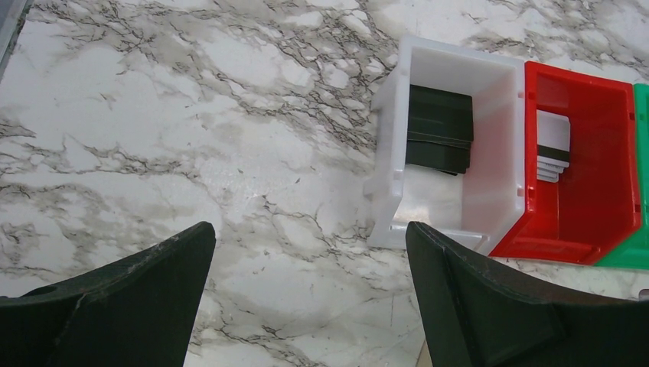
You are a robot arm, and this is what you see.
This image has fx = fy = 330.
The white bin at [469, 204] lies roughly 9.6 in from the fingertips.
